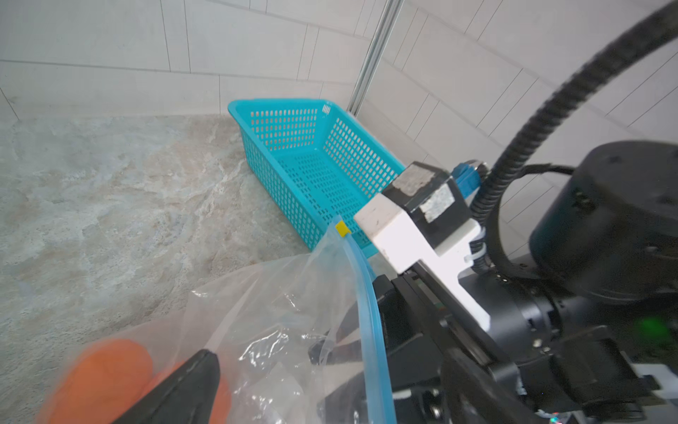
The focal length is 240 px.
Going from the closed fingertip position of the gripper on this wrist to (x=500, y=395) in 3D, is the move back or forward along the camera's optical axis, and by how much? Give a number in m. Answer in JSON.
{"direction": "back", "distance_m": 0.030}

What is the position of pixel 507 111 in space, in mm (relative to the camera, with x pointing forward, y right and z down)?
(544, 411, -239)

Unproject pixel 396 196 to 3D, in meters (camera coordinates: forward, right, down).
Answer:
(0.125, 0.036, -0.013)

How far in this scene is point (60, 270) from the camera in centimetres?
27.2

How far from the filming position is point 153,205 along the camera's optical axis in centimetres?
36.1

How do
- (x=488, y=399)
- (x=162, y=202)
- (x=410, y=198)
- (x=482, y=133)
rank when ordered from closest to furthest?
1. (x=488, y=399)
2. (x=410, y=198)
3. (x=162, y=202)
4. (x=482, y=133)

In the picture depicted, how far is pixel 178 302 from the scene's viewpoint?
11.50 inches

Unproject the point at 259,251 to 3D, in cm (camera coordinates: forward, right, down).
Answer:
(37.0, -10.9, 4.3)

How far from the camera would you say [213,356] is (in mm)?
90

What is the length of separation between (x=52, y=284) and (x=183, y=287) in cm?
12.8

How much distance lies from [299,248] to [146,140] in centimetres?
34.3

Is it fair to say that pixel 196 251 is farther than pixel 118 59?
No

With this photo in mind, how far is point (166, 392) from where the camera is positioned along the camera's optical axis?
2.72 inches

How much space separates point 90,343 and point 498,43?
0.839 meters

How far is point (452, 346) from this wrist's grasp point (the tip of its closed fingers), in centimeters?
7.2

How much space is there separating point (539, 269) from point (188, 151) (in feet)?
1.733

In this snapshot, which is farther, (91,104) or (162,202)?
(91,104)

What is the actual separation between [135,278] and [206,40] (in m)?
0.446

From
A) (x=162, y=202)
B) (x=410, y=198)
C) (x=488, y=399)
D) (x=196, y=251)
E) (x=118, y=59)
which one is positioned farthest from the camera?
(x=118, y=59)

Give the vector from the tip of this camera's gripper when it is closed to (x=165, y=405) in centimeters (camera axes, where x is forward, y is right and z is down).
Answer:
(-3.0, -4.6, -0.3)

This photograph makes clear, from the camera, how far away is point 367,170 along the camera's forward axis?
1.712 feet

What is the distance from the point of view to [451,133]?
647 mm

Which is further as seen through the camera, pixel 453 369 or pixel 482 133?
pixel 482 133

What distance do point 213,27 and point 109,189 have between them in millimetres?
348

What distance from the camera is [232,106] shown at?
0.406 m

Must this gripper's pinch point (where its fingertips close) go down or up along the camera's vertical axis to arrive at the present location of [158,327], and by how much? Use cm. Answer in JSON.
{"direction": "down", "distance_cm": 5.9}

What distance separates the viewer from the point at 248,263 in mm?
353
